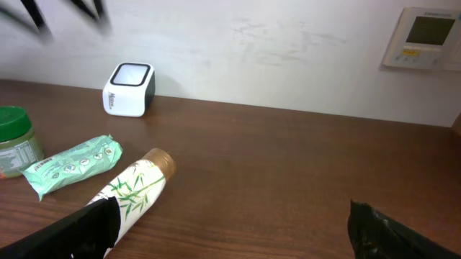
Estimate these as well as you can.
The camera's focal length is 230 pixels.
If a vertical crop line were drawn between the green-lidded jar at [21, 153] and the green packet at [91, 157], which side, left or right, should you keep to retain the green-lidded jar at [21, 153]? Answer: Left
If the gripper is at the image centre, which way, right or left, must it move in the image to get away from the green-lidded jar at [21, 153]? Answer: Right
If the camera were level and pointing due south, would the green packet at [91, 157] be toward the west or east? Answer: East
